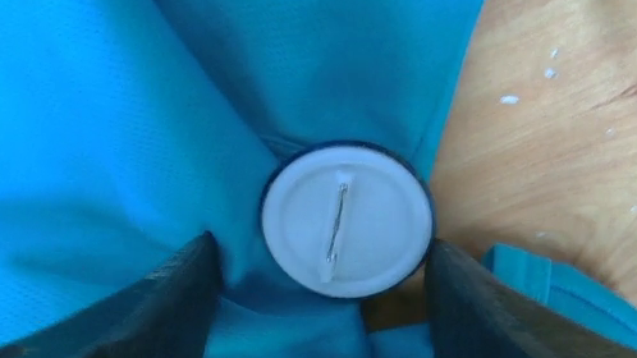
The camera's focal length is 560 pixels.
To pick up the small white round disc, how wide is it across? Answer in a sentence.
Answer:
From the image, the width of the small white round disc is estimated at 1.6 inches.
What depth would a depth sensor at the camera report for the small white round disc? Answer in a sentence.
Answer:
Along the camera's viewing axis, the small white round disc is 5.1 inches out.
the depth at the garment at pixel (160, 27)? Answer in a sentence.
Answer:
Along the camera's viewing axis, the garment at pixel (160, 27) is 4.9 inches out.
